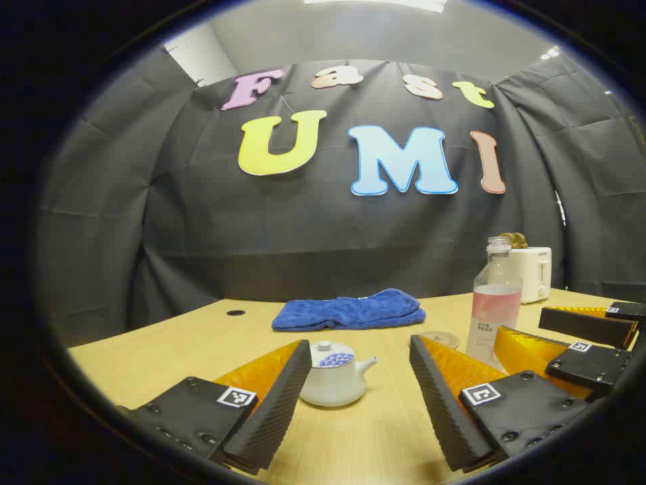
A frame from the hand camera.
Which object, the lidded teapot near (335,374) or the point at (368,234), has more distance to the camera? point at (368,234)
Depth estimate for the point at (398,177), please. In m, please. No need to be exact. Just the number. 0.67
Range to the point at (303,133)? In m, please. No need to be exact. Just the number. 0.72
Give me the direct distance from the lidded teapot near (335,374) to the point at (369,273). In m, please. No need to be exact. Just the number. 0.52
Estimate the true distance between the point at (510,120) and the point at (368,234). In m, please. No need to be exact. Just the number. 1.01
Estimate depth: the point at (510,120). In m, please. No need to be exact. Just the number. 0.58
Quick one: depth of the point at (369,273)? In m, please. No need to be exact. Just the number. 0.67
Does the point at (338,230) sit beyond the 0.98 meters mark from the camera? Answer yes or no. No
